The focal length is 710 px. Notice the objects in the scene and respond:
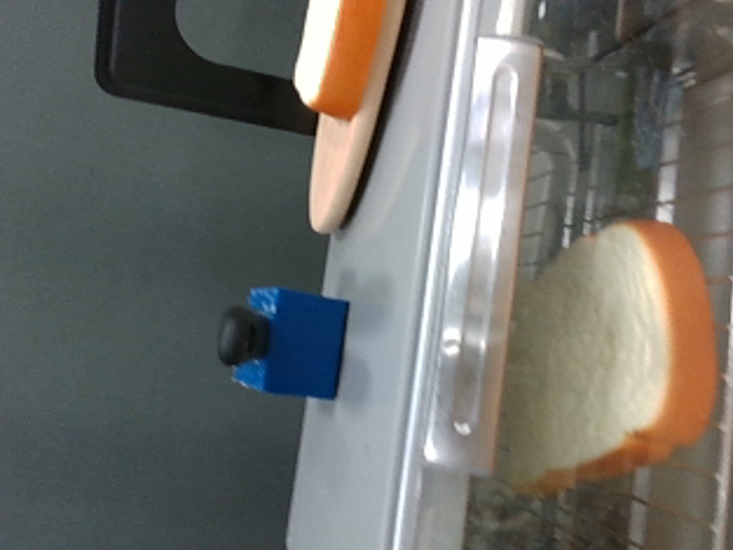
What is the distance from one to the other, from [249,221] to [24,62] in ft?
0.640

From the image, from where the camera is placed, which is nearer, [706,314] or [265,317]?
[706,314]

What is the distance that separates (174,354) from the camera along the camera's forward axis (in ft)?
1.947

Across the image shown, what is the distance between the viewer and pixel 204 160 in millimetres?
559

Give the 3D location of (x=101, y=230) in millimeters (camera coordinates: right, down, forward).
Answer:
(-204, -34, 557)

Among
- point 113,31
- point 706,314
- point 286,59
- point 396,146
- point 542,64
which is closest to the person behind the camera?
point 542,64

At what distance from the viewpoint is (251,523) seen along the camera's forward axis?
63.9 cm

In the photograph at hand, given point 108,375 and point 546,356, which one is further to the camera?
point 108,375

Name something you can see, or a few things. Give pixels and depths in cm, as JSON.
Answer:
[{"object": "grey bar handle", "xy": [476, 253], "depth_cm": 21.1}, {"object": "small blue block", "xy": [289, 342], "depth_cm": 34.4}, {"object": "door", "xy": [610, 347], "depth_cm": 29.9}, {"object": "plate", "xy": [345, 160], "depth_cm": 35.1}]

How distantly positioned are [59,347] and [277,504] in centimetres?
23.0

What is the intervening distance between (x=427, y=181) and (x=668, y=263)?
101 mm

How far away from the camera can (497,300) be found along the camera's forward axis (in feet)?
0.685

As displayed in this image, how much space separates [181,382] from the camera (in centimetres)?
60.0

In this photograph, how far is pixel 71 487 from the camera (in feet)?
1.971

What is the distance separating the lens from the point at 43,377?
575 millimetres

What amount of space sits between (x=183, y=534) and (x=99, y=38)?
0.417 m

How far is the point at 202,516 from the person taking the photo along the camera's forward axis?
629 millimetres

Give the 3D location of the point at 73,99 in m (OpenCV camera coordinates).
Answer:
(-0.215, -0.129, 0.532)
